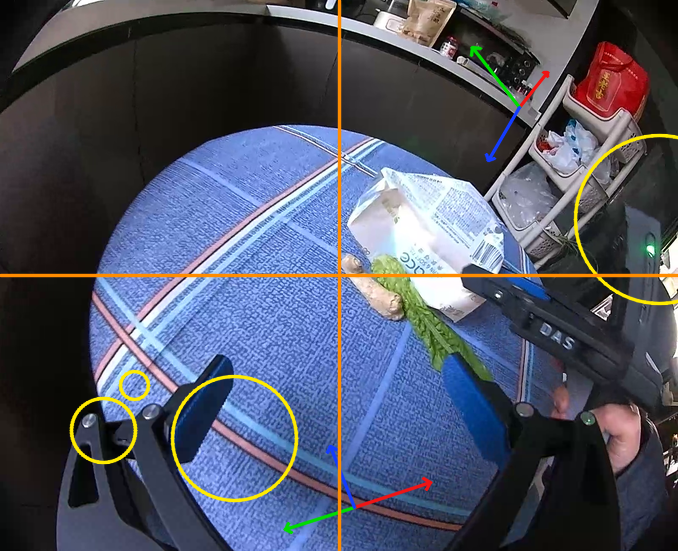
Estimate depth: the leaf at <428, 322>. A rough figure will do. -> Roughly 21 cm
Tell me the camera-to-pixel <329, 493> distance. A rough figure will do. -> Roughly 12 cm
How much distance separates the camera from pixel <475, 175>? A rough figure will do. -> Roughly 110 cm
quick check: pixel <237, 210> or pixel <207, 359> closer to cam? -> Pixel <207, 359>
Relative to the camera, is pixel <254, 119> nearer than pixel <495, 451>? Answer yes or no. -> No
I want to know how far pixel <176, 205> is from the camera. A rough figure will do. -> Roughly 21 cm
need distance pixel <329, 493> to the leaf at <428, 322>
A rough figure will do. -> Roughly 15 cm
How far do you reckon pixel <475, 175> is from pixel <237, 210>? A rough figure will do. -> Roughly 125 cm
